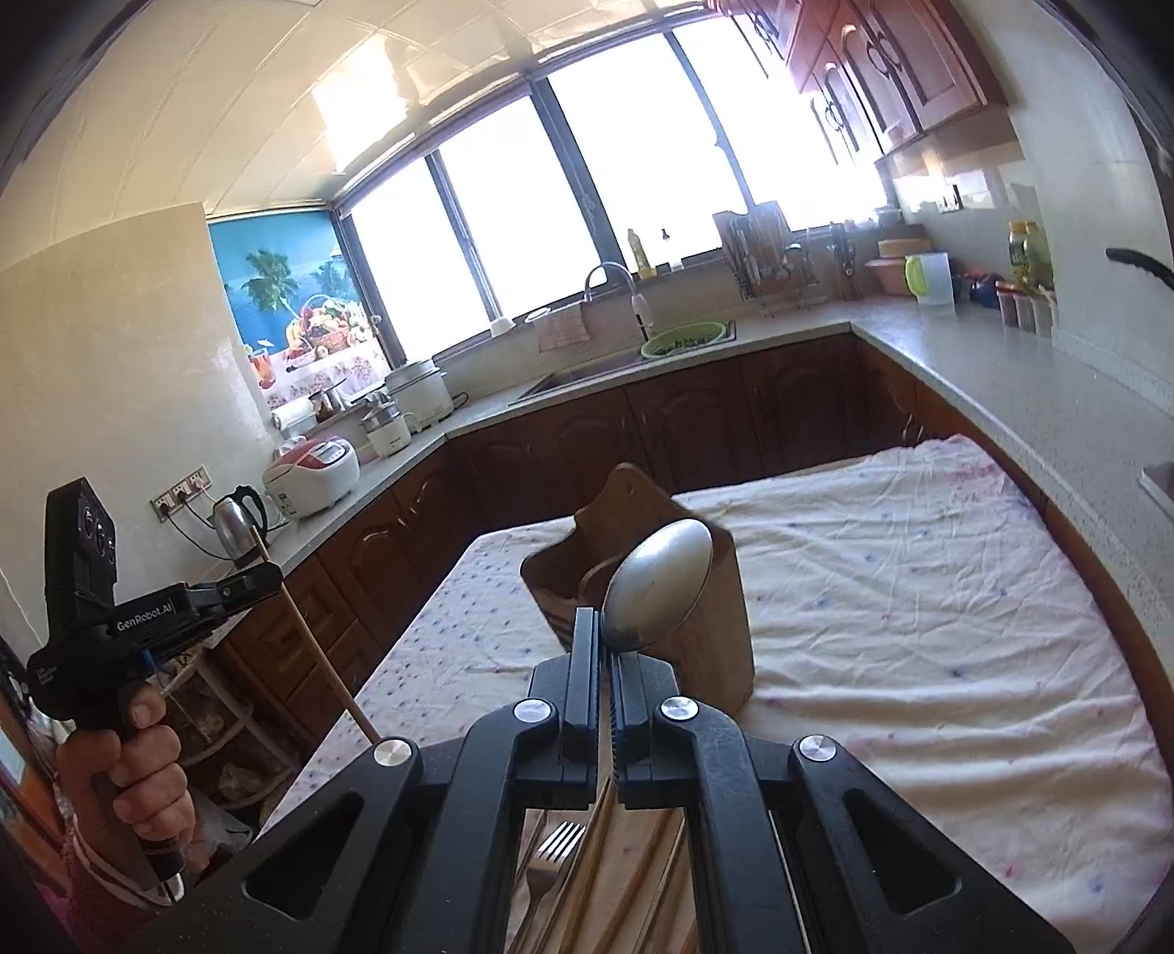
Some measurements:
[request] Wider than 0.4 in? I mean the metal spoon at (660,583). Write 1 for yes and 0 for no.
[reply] 1
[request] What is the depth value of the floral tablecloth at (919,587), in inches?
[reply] ~12.5 in
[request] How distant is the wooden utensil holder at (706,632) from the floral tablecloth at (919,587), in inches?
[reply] ~8.9 in
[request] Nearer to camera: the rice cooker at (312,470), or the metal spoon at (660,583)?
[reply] the metal spoon
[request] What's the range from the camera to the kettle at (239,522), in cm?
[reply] ~109.6 cm
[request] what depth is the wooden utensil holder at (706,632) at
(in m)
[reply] ~0.253 m
